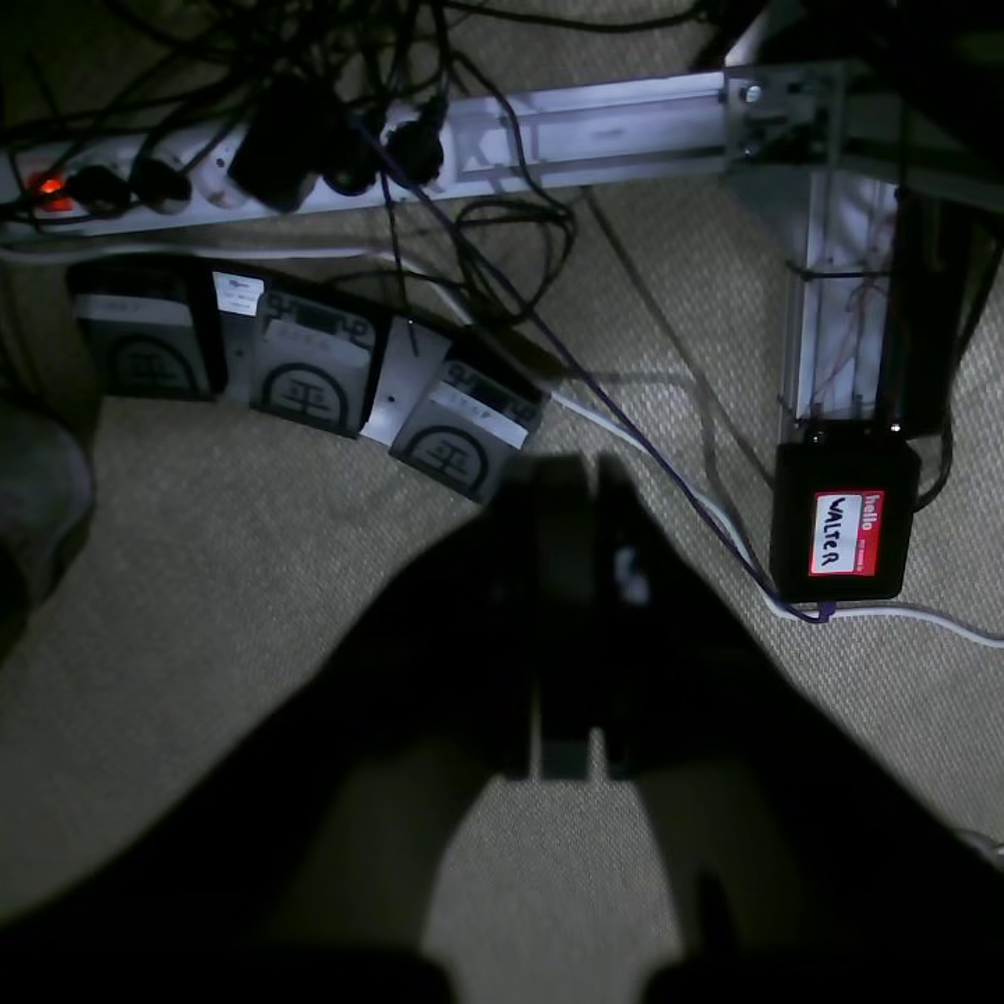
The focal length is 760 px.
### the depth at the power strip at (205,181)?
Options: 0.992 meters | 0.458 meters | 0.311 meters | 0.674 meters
0.458 meters

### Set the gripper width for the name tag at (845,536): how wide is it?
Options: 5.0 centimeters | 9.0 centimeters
5.0 centimeters

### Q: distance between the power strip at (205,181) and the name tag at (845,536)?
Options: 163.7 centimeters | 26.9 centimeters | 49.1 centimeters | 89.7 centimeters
49.1 centimeters

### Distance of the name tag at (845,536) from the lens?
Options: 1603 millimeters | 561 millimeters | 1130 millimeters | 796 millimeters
561 millimeters

